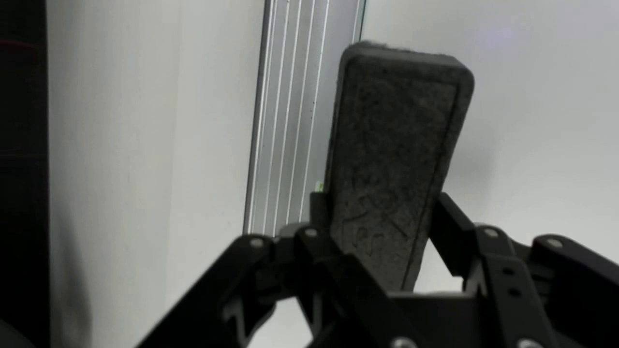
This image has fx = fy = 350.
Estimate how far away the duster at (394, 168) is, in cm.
15.4
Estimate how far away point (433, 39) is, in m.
0.266
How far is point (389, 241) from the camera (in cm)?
17.1
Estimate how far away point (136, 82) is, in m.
0.547
